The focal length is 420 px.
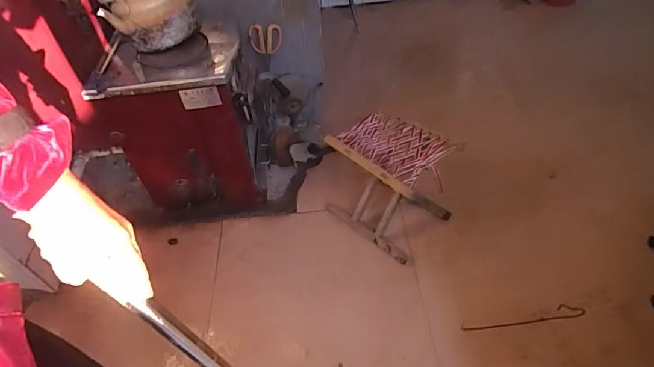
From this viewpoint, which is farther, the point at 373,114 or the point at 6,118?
the point at 373,114

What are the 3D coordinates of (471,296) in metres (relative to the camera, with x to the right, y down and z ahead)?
(0.409, 0.320, 1.191)

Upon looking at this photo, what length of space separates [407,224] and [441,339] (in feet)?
1.285

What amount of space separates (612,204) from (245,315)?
4.110ft

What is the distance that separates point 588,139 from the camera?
5.500 feet

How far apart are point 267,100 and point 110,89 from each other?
1.904 feet

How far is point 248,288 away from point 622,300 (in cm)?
106.4

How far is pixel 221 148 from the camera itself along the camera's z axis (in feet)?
4.077

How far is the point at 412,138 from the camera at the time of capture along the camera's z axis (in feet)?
4.033

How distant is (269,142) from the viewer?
5.283ft

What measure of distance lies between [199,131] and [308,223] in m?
0.469

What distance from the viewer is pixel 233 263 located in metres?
1.340

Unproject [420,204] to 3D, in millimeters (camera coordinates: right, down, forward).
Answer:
(319, 73, 1432)

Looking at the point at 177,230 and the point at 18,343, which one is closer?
the point at 18,343

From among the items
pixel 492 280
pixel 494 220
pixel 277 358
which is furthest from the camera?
pixel 494 220

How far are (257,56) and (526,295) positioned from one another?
117.9cm

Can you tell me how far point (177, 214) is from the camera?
4.714 feet

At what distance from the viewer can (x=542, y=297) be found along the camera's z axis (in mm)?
1180

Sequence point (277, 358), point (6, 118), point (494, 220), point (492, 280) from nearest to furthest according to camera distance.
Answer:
point (6, 118)
point (277, 358)
point (492, 280)
point (494, 220)

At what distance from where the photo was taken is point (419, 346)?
3.608 ft

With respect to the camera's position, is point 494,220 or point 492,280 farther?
point 494,220

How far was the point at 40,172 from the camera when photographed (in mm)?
336

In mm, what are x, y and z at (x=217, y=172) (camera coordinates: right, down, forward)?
(-350, -35, 1336)
